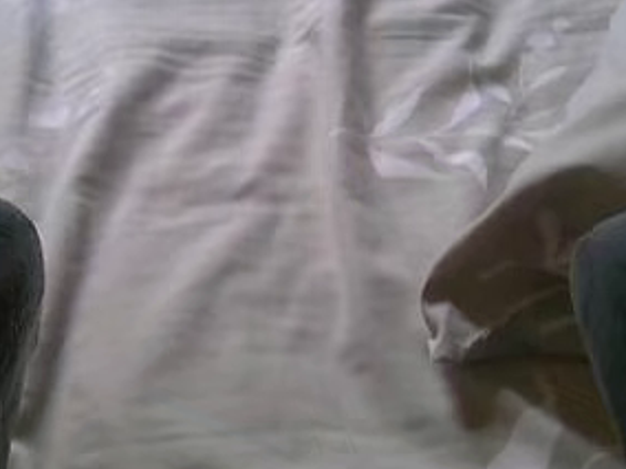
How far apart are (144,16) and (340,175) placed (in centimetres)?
19.7

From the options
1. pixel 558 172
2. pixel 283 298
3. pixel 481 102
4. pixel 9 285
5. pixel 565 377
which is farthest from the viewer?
pixel 481 102

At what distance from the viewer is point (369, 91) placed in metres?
0.545

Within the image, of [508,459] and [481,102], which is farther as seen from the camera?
[481,102]

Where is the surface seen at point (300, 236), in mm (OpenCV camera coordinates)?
(-7, 1, 474)

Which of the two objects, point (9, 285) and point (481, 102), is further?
point (481, 102)

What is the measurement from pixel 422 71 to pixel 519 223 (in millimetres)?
193

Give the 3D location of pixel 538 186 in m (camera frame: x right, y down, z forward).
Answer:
(0.094, -0.020, 0.380)

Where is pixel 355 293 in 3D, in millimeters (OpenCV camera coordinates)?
(21, 30, 449)

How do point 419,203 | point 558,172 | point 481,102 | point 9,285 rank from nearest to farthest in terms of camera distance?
point 9,285 < point 558,172 < point 419,203 < point 481,102

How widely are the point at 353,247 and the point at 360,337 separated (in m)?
0.055

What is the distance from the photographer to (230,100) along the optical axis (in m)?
0.543

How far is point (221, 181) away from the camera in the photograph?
0.499 meters

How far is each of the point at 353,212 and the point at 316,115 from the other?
8.0cm

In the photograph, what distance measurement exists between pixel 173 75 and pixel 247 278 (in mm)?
167

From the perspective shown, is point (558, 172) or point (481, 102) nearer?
point (558, 172)

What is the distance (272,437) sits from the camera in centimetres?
39.9

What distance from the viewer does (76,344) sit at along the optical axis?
0.428 metres

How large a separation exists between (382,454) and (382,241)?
0.119m

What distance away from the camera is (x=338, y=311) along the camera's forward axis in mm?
443

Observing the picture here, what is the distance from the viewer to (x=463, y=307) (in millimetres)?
407

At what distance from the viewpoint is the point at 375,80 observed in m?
0.551

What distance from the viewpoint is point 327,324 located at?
43.8cm
